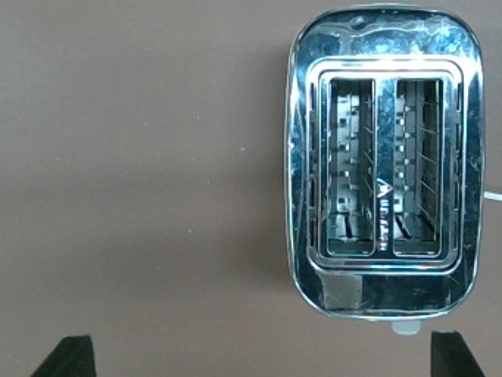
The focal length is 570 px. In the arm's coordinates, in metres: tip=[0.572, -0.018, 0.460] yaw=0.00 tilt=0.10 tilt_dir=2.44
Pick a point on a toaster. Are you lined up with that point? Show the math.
Toaster: at (386, 180)
Where the gripper would land: (310, 192)
Offset right in the picture: about 0.060 m
Offset up in the picture: about 0.008 m
Picture right, in the arm's axes = (cos(yaw), sin(yaw)) = (cos(0.00), sin(0.00)) = (1.000, 0.000)
Picture up, in the arm's axes = (-sin(yaw), cos(yaw)) = (0.000, 1.000)
Move = offset right * picture right + offset up * picture up = 0.060 * (1.000, 0.000) + 0.008 * (0.000, 1.000) = (0.060, 0.008) m
Goal = tip + move = (0.572, -0.018) + (0.060, 0.008) = (0.632, -0.010) m
Distance to move = sqrt(0.060^2 + 0.008^2) = 0.061 m
Lined up (within 0.02 m)? 0.061 >= 0.02, so no
